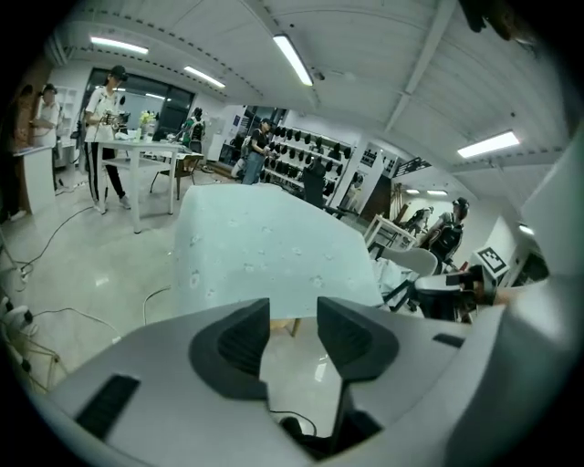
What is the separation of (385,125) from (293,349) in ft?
14.461

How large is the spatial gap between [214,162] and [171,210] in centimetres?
437.6

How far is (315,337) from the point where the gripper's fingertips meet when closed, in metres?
0.923

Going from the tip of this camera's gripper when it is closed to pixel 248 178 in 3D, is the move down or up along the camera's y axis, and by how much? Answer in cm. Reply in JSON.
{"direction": "up", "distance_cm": 107.9}

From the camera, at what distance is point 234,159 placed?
18.352 feet

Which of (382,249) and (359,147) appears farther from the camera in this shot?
(359,147)

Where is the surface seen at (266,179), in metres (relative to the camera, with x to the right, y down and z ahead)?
(-0.695, -1.431, 3.547)

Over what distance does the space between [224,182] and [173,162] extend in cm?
238.2

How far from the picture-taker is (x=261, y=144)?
2.193 meters

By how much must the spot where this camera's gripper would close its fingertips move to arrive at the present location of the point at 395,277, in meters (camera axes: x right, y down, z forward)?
(0.648, 0.240, 0.624)

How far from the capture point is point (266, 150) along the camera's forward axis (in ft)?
7.165

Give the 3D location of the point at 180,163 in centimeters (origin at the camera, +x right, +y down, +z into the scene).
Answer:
(-153.8, -93.7, 145.6)

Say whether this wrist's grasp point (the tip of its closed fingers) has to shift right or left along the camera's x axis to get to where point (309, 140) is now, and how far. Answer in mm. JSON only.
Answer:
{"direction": "right", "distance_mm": 393}

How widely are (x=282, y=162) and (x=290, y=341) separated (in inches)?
140.28

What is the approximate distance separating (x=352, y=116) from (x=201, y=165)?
4902mm

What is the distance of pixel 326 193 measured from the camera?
125.66 inches

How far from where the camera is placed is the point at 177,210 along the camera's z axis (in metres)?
1.469

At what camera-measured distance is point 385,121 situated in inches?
93.04

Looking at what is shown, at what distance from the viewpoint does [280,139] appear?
3.141 metres

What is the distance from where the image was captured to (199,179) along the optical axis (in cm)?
288.3

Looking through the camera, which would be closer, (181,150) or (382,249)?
(382,249)

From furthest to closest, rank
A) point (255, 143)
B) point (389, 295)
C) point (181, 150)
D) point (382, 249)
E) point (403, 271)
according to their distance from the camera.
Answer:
1. point (255, 143)
2. point (181, 150)
3. point (382, 249)
4. point (403, 271)
5. point (389, 295)

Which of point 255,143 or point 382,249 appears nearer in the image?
point 382,249

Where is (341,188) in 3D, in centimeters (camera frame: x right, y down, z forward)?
(130.1, -116.0, 343.7)

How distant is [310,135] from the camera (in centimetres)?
281.0

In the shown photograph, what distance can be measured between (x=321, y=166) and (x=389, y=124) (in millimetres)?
2479

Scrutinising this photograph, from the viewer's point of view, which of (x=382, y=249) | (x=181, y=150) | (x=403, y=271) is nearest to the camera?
(x=403, y=271)
